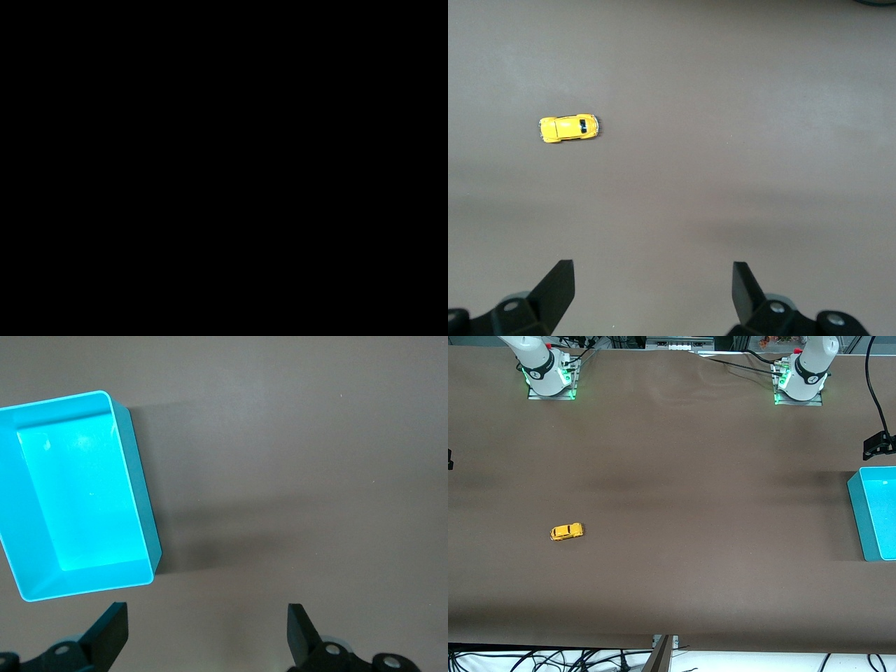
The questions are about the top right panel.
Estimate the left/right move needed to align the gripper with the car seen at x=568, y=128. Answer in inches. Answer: 6.9 in left
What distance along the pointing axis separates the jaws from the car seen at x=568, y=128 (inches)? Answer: 13.3 in
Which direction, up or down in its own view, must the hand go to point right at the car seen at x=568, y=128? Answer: up
